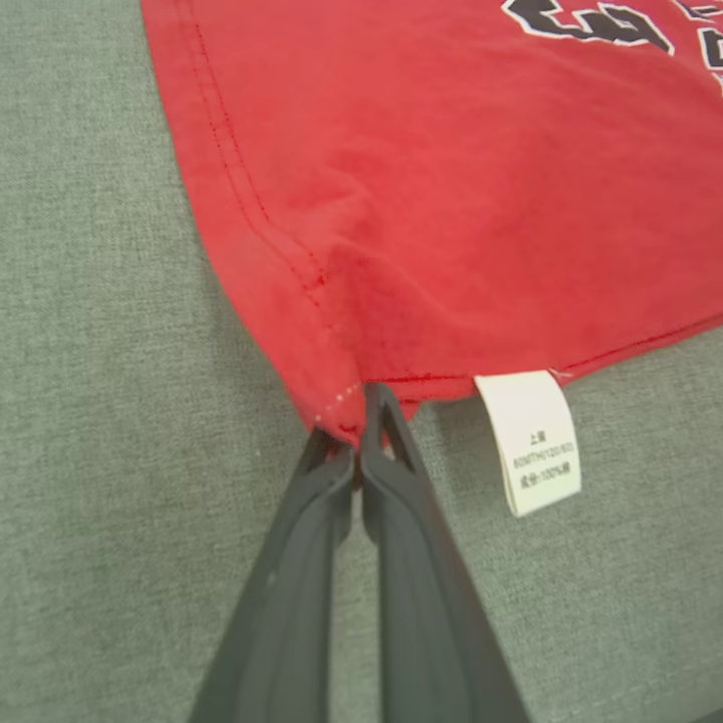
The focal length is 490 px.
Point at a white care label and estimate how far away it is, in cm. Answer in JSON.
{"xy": [534, 442], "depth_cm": 10.6}
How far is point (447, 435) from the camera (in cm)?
12.2
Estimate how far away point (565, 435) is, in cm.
10.9
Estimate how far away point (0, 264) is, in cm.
12.0
